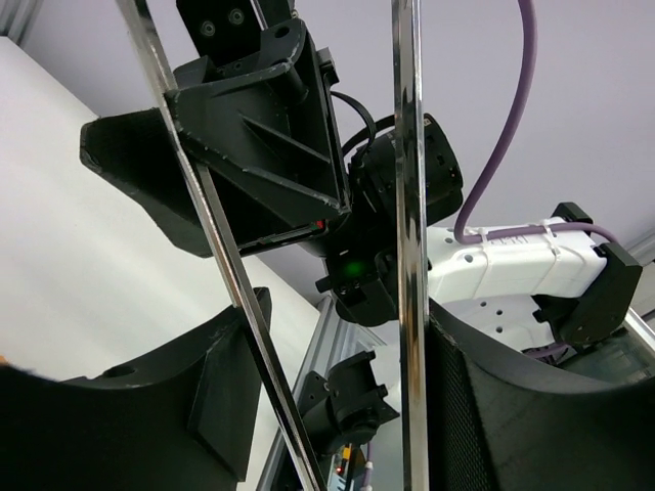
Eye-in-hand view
The depth of the surface at (288, 127) is 17.2 cm.
Depth comparison of the surface at (554, 189) and the surface at (279, 74): the farther is the surface at (554, 189).
Depth-wise, of the surface at (155, 326) and the surface at (119, 441), the nearer is the surface at (119, 441).
Comparing the surface at (195, 458) and the surface at (527, 233), the more distant object is the surface at (527, 233).
